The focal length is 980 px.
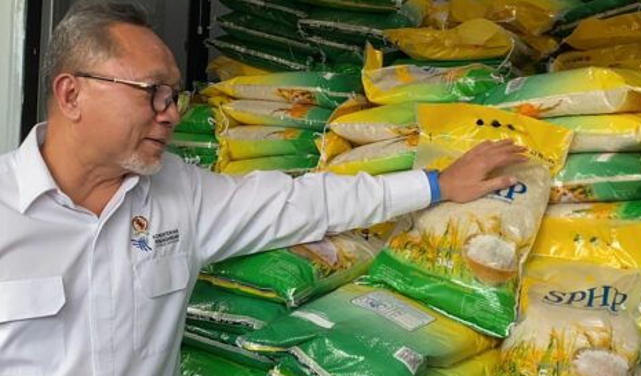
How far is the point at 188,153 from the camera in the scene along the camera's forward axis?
2.49m

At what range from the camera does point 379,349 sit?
161cm

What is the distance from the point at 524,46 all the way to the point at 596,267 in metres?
0.88

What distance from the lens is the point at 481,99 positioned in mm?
2033

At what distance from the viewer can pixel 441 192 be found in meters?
1.82

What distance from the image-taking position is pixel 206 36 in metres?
3.05

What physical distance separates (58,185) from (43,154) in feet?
0.22

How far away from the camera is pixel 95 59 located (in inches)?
61.9

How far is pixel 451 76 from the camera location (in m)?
2.13

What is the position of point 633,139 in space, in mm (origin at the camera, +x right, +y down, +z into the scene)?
(568, -88, 1789)

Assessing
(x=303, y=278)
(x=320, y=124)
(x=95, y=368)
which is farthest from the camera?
(x=320, y=124)

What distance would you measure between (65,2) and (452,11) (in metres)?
1.07

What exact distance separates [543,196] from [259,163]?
0.77 m

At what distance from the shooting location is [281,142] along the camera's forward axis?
234 centimetres

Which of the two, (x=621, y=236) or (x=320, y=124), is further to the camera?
(x=320, y=124)

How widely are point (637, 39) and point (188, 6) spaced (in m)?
1.34

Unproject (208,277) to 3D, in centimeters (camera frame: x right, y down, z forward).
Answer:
(-22, 18, 196)

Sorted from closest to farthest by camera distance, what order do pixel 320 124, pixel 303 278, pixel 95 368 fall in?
pixel 95 368
pixel 303 278
pixel 320 124

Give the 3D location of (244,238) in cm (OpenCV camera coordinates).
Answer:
(-14, 10, 184)

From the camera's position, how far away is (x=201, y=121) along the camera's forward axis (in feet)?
8.21

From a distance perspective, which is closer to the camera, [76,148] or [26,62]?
[76,148]

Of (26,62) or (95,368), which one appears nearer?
(95,368)

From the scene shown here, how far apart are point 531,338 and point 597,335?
114 mm
